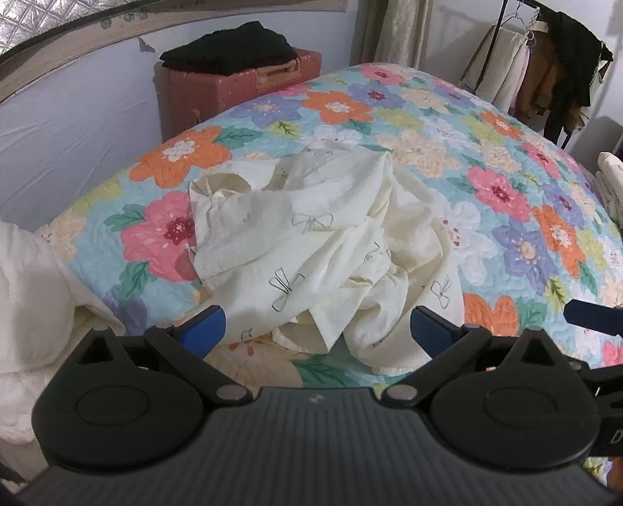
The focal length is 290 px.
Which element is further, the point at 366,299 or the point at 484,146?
the point at 484,146

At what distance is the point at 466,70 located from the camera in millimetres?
1163

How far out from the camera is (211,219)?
0.335 meters

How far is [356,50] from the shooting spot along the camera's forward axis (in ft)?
4.307

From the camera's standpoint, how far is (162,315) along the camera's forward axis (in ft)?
0.918

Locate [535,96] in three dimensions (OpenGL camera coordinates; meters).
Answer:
(0.995, 0.685, -0.911)

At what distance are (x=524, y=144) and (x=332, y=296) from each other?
0.855 m

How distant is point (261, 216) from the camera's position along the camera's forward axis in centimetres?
29.1

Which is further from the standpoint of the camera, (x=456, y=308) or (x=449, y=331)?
(x=456, y=308)

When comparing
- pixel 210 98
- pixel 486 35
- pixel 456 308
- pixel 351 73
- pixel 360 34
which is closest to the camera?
pixel 456 308

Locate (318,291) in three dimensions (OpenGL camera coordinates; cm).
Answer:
(0.3, -3.9, -26.1)

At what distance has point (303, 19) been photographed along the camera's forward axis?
0.898 meters

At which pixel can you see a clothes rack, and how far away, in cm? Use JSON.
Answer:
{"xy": [495, 37], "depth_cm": 90.0}

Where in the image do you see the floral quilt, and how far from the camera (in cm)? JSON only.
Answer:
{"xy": [517, 201], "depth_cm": 49.3}

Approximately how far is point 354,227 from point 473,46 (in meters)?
1.597

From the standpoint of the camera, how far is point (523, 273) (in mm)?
377

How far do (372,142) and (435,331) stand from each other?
484mm

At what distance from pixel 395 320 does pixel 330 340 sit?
0.222 feet

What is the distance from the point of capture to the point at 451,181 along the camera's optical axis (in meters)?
0.494
